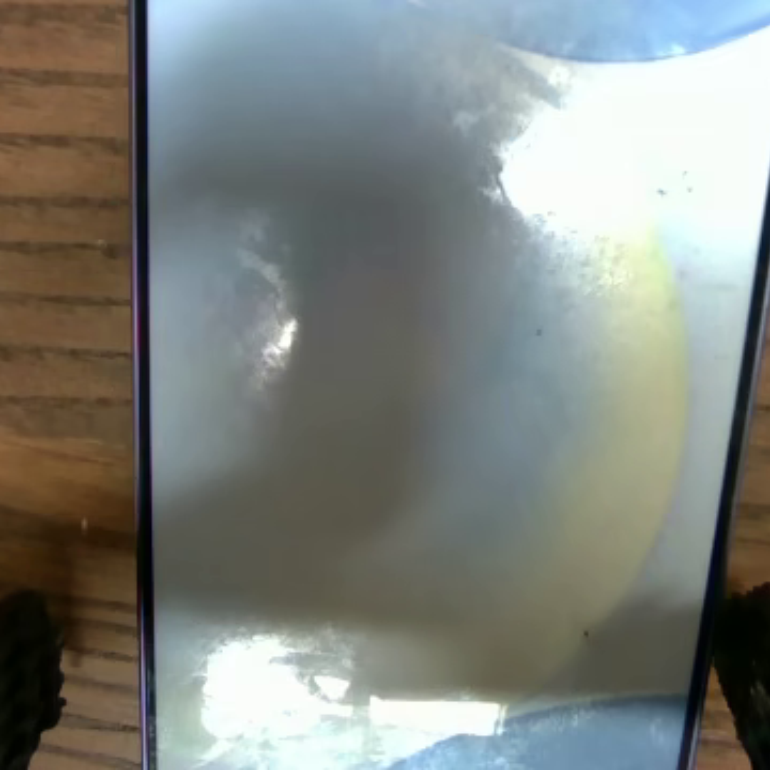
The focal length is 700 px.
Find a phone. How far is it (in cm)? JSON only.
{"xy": [460, 182], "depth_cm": 8.6}
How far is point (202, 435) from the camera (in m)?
0.09
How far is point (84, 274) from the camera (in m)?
0.09
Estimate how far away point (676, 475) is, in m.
0.09
